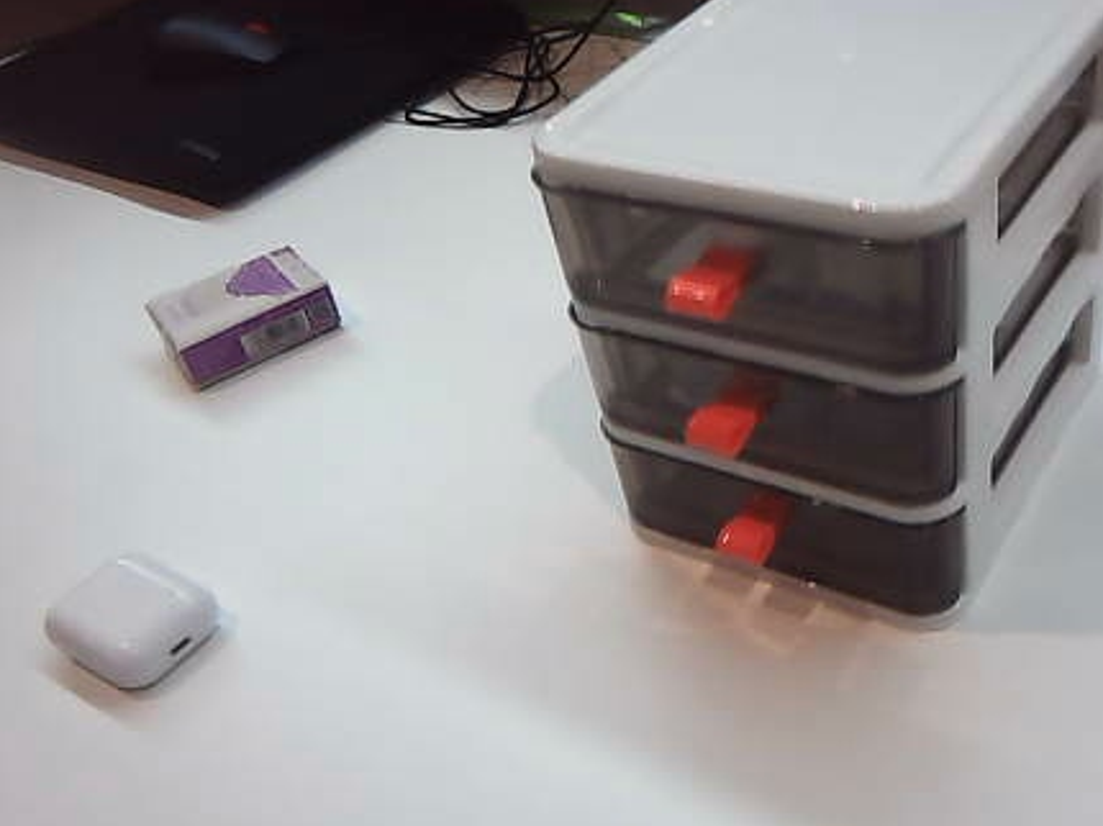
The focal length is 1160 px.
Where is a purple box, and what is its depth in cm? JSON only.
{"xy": [268, 303], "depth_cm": 55.5}
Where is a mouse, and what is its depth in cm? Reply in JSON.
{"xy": [193, 44], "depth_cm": 81.3}
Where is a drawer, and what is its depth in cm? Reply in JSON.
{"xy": [893, 565], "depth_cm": 37.1}
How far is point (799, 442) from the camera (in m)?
0.36
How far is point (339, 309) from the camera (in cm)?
59.8
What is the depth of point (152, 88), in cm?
80.9
